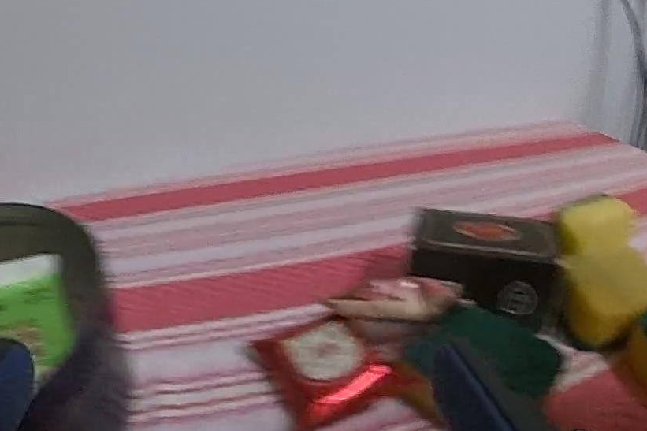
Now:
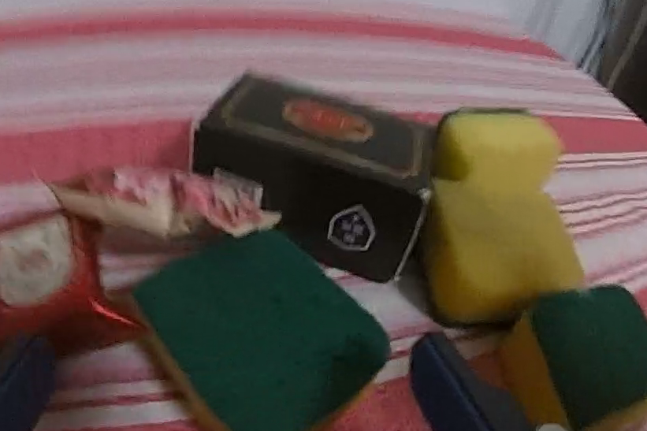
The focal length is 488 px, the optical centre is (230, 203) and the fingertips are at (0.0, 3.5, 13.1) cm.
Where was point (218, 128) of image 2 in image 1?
[427, 248]
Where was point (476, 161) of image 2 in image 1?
[584, 237]
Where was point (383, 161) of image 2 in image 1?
[529, 249]
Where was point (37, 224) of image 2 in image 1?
[315, 327]
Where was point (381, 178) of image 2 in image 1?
[531, 259]
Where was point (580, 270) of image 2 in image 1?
out of view
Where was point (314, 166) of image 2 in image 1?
[487, 261]
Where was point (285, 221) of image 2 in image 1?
[476, 301]
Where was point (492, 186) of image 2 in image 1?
[598, 251]
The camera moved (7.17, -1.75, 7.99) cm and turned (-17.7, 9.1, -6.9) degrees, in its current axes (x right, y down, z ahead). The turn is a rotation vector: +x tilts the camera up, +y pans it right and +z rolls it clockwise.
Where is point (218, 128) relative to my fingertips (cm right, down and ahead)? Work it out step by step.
Same point in image 1: (427, 248)
Lens distortion: too large to triangulate
Estimated depth ≈ 18.1 cm
Right of the camera = (x − centre x) × depth ÷ focal length = (218 − 230) × 18.1 ÷ 488 = -0.4 cm
Down from the camera = (y − centre y) × depth ÷ focal length = (128 − 203) × 18.1 ÷ 488 = -2.8 cm
Offset = (right, down, depth) − fingertips = (-0.4, -2.8, 18.1) − (0.0, 3.5, 13.1) = (-0.4, -6.3, 5.0) cm
Between the fingers? no
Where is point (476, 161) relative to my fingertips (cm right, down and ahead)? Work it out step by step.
Same point in image 1: (584, 237)
Lens distortion: too large to triangulate
Estimated depth ≈ 19.8 cm
Right of the camera ≈ 11.0 cm
Down from the camera ≈ -1.9 cm
Offset = (right, down, depth) − fingertips = (11.0, -1.9, 19.8) − (0.0, 3.5, 13.1) = (11.0, -5.4, 6.7) cm
Between the fingers? no
